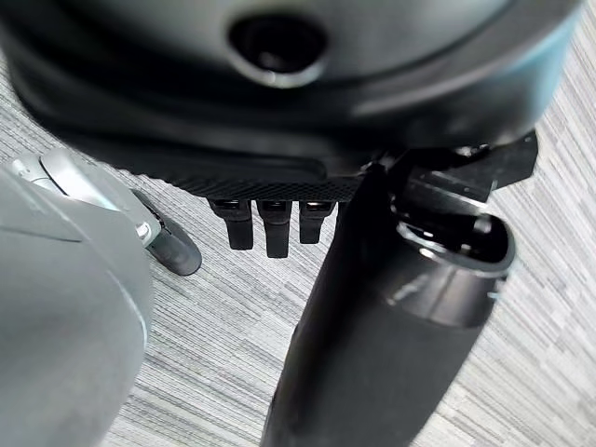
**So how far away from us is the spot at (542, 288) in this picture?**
That's 85.0 cm.

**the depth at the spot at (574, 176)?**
Roughly 82.4 cm.

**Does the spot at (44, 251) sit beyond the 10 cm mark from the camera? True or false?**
True

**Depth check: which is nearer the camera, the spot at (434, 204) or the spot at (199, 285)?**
The spot at (434, 204).

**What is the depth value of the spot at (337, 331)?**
I'd say 6.8 cm.

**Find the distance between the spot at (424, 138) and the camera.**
Somewhere near 5.9 cm.

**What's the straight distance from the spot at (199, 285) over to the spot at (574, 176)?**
Around 106.3 cm.

